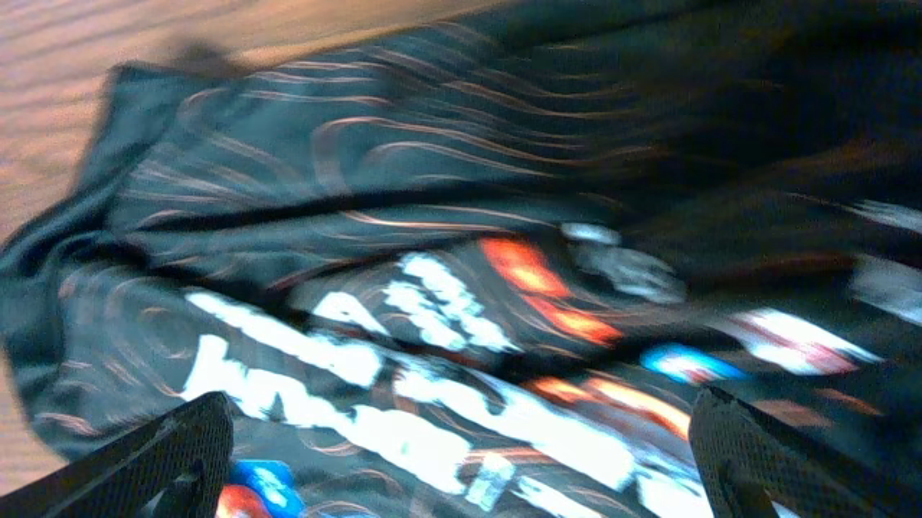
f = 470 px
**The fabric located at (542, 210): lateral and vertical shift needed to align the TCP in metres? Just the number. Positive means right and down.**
[0.032, -0.012]

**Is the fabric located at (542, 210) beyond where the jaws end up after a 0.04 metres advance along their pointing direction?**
yes

